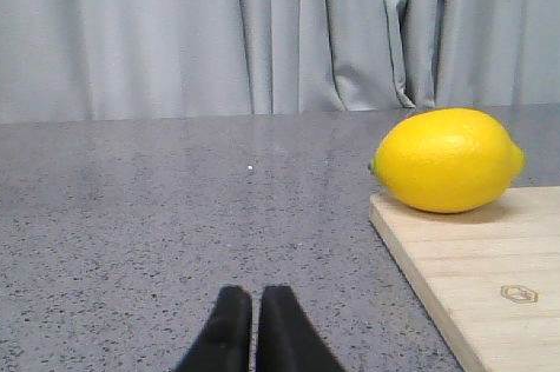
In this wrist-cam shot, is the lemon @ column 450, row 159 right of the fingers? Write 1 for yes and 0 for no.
1
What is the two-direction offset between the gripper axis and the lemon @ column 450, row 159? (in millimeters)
The sideways and vertical offset from the gripper's axis to the lemon @ column 450, row 159 is 118 millimeters right and 47 millimeters down.
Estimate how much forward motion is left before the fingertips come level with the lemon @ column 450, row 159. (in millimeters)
Along the gripper's pointing direction, the lemon @ column 450, row 159 lies ahead of the fingertips by 224 millimeters.
